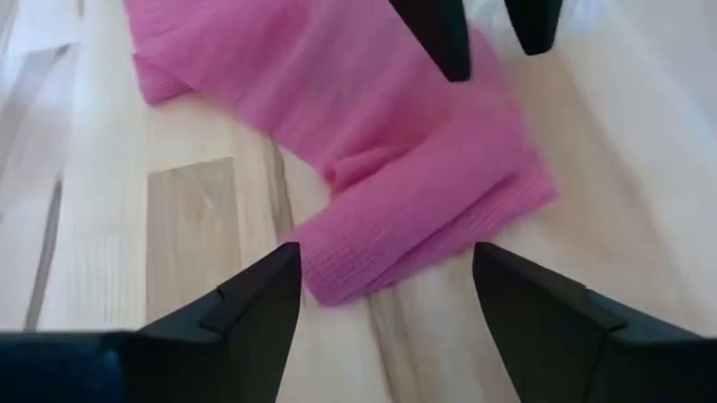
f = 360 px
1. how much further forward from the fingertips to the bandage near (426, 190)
In the gripper's forward direction, the gap from the tips to the bandage near (426, 190) measures 4 centimetres.
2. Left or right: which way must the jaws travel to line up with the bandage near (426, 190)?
With respect to the fingers, the bandage near (426, 190) is located on the right.
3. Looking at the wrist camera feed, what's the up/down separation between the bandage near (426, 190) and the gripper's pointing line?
Aligning the fingers with the bandage near (426, 190), as seen in the wrist camera, takes a vertical move of 1 centimetre up.
